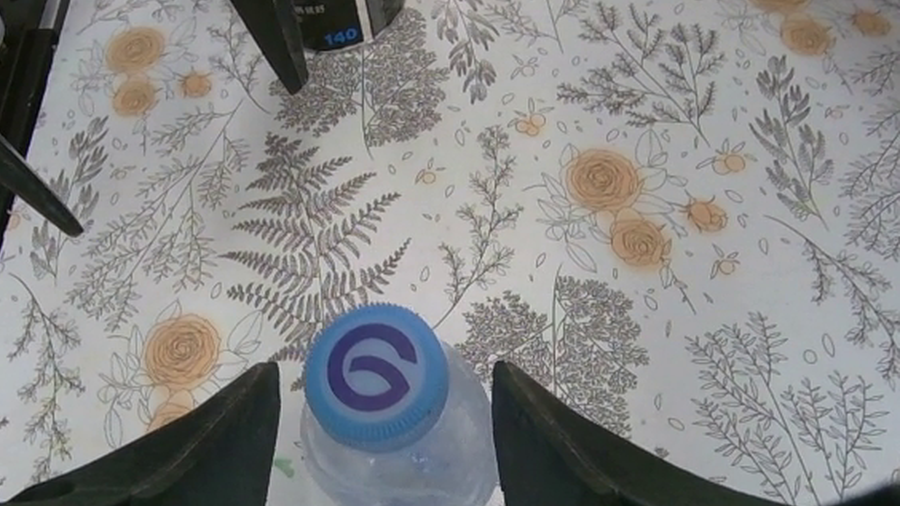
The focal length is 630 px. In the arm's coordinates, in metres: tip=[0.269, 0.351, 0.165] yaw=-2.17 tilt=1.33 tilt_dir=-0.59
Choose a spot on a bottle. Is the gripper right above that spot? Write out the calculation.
Bottle: at (398, 419)
Spot straight below the gripper: (387, 391)
Gap right in the picture ≈ 0.002 m
Gap up in the picture ≈ -0.007 m
Picture right, in the arm's axes = (cos(yaw), sin(yaw)) = (cos(-2.17), sin(-2.17)) = (-0.564, -0.826)
Picture up, in the arm's axes = (-sin(yaw), cos(yaw)) = (0.826, -0.564)
Move = gap right × picture right + gap up × picture up = 0.002 × (-0.564, -0.826) + (-0.007) × (0.826, -0.564) = (-0.007, 0.002) m
New position = tip + move = (0.269, 0.351) + (-0.007, 0.002) = (0.262, 0.353) m
Length of the move = √((-0.007)² + 0.002²) = 0.007 m
Lined up (within 0.02 m)? 0.007 < 0.02, so yes
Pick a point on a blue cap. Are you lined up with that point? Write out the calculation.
Blue cap: at (377, 377)
Spot straight below the gripper: (387, 391)
Gap right in the picture ≈ -0.003 m
Gap up in the picture ≈ 0.004 m
Picture right, in the arm's axes = (cos(yaw), sin(yaw)) = (cos(-2.17), sin(-2.17)) = (-0.564, -0.826)
Picture up, in the arm's axes = (-sin(yaw), cos(yaw)) = (0.826, -0.564)
Move = gap right × picture right + gap up × picture up = -0.003 × (-0.564, -0.826) + 0.004 × (0.826, -0.564) = (0.005, 0.000) m
New position = tip + move = (0.269, 0.351) + (0.005, 0.000) = (0.274, 0.351) m
Length of the move = √(0.005² + 0.000²) = 0.005 m
Lined up (within 0.02 m)? 0.005 < 0.02, so yes
